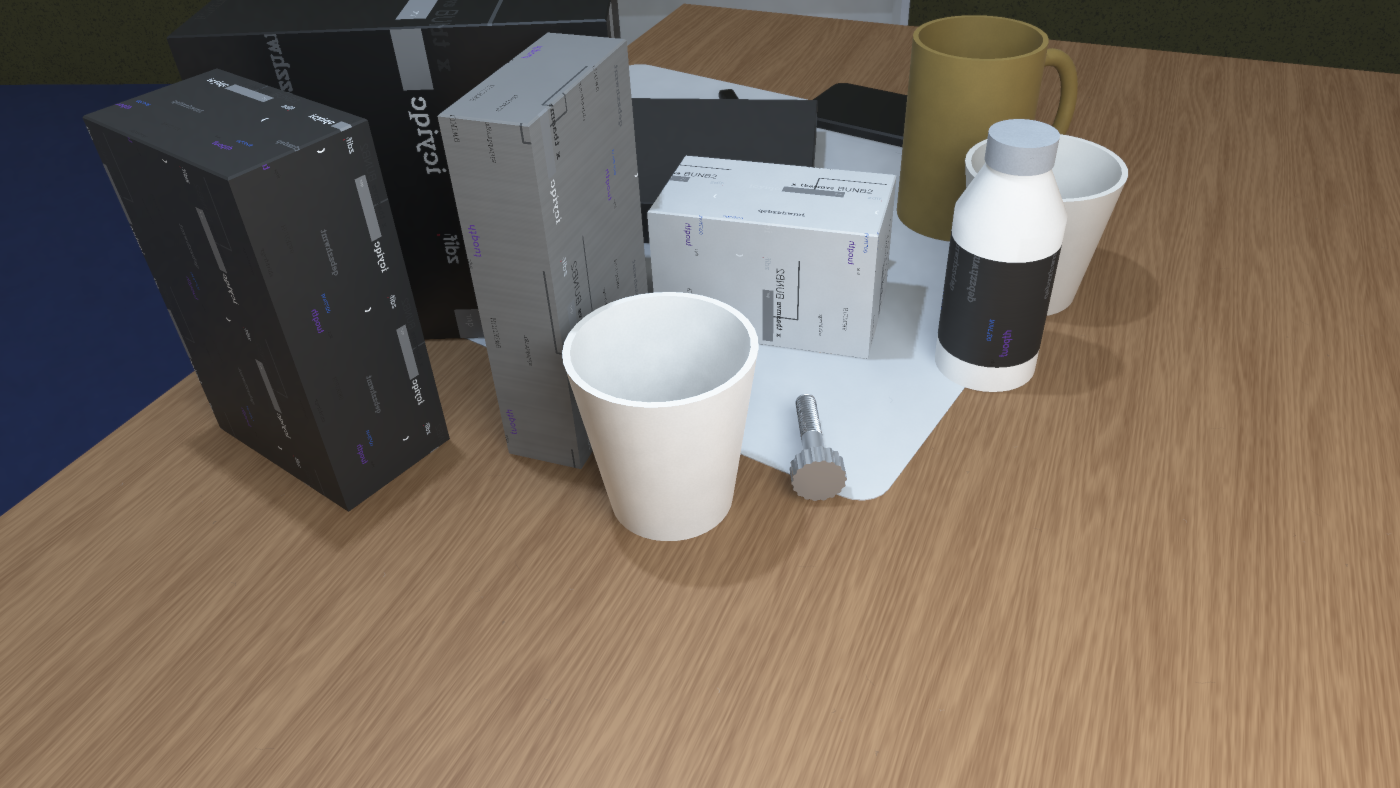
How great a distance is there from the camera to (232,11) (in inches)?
18.45

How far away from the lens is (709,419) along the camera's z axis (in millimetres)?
376

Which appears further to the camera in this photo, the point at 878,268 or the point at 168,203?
the point at 878,268

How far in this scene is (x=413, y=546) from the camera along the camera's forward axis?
42.7 centimetres

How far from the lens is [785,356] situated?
0.52 metres

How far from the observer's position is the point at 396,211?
1.633 feet

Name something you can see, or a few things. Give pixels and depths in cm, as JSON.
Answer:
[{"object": "box", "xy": [279, 274], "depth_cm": 37.3}, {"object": "bolt", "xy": [815, 461], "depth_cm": 42.4}]

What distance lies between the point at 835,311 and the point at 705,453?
0.487ft

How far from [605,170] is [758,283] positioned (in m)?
0.12

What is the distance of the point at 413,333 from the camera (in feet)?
1.44

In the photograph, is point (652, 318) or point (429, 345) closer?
point (652, 318)

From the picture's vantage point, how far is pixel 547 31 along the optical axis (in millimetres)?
442

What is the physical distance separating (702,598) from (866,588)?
2.59 inches

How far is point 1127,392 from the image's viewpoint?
0.49 metres

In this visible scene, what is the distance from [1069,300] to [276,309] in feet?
1.31

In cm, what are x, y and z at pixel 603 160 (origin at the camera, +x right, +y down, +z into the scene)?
(-4.1, -9.9, 42.2)

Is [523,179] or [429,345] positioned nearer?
[523,179]

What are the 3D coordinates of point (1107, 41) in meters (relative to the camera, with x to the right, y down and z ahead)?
(1.159, -1.003, 2.839)
